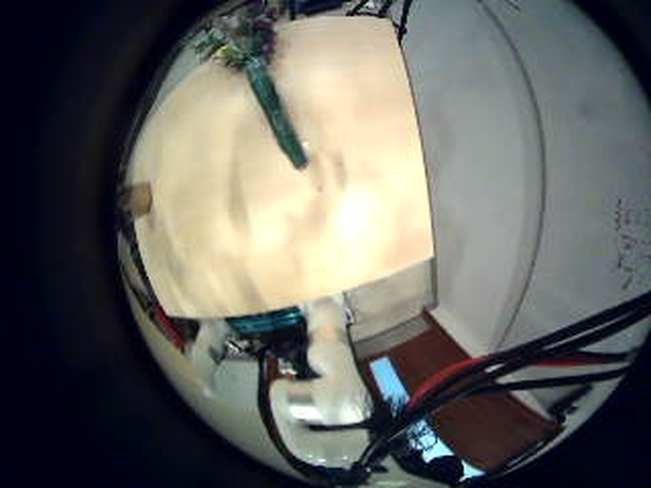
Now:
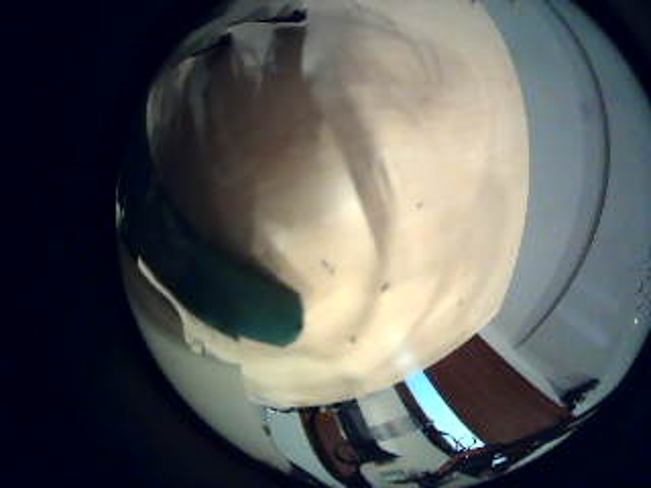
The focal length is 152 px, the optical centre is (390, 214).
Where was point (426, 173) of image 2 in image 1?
[352, 133]
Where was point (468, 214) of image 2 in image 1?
[370, 149]
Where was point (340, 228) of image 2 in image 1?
[327, 141]
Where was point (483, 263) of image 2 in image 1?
[385, 178]
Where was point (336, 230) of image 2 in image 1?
[326, 141]
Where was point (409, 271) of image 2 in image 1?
[345, 161]
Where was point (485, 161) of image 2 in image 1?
[378, 133]
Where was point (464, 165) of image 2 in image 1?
[367, 133]
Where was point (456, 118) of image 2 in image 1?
[364, 119]
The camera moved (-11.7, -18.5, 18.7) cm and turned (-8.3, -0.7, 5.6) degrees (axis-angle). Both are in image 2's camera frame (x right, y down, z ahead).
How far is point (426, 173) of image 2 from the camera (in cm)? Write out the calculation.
In image 1: (352, 133)
Lens distortion: too large to triangulate
Depth by eye ≈ 8.5 cm
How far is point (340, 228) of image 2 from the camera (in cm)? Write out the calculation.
In image 1: (327, 141)
Lens distortion: too large to triangulate
Depth by eye ≈ 7.4 cm
